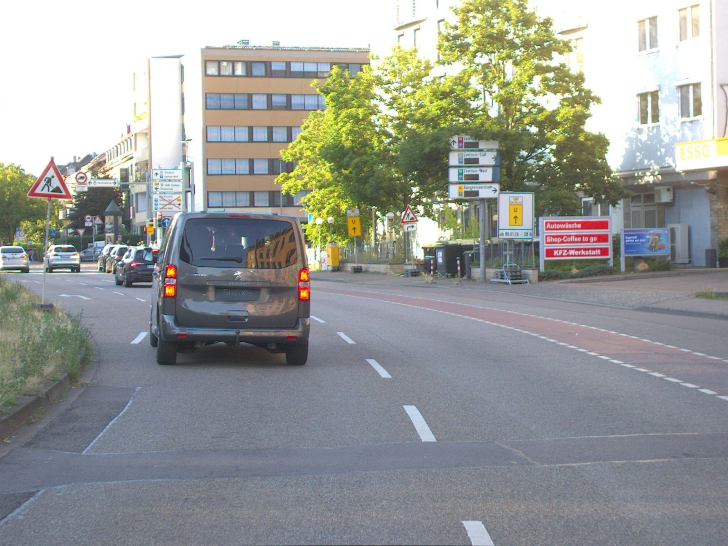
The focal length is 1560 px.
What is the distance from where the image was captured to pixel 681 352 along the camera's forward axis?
21.1m

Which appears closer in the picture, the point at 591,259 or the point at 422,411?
the point at 422,411

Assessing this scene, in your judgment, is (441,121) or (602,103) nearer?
(602,103)

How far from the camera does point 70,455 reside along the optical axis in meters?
10.8

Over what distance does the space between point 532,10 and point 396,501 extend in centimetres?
4846

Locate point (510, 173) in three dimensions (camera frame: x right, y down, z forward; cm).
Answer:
(497, -335, 5284)

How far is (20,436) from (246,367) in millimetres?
6461

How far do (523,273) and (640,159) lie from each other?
34.9 ft

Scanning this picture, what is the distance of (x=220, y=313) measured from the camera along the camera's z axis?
59.8 ft

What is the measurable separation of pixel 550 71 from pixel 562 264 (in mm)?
17717

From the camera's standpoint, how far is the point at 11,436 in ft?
39.4

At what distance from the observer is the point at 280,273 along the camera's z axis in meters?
18.2

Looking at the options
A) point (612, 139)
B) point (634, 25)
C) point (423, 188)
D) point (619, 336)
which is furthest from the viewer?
point (423, 188)

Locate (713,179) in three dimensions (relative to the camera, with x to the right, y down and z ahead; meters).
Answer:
(12.35, -3.29, 55.03)

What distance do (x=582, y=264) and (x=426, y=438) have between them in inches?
1630

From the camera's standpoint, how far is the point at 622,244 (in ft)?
174

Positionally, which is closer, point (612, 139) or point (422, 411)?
point (422, 411)

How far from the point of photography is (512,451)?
11272 millimetres

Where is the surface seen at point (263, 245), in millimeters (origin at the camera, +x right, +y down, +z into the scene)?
(-1179, -318, 18266)

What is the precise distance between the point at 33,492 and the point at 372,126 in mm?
59168

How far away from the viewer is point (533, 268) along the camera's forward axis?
172ft

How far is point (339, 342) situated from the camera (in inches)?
884

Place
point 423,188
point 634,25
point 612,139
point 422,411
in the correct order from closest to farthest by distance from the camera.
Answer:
point 422,411 → point 612,139 → point 634,25 → point 423,188
